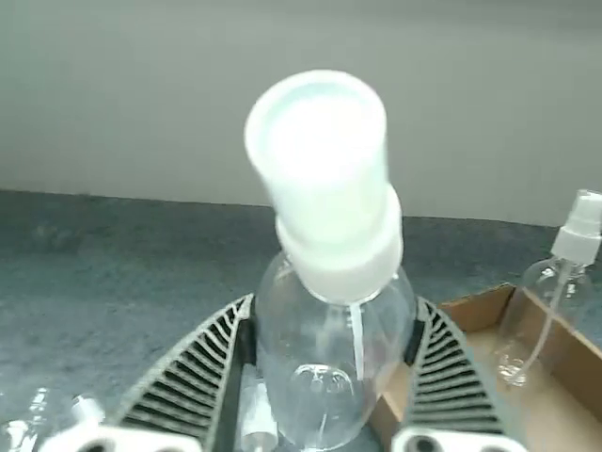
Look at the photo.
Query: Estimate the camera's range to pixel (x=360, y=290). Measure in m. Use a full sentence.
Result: Pixel (x=360, y=290) has a depth from the camera of 0.090 metres.
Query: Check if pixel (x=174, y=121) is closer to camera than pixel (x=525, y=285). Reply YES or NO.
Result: NO
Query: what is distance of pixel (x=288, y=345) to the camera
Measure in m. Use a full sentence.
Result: Measured from the camera, pixel (x=288, y=345) is 0.110 metres away.
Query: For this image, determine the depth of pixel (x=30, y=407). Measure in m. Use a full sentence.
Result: Seen from the camera, pixel (x=30, y=407) lies at a depth of 0.275 metres.
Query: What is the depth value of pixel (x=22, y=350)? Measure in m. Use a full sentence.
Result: From where the picture was taken, pixel (x=22, y=350) is about 0.311 metres away.
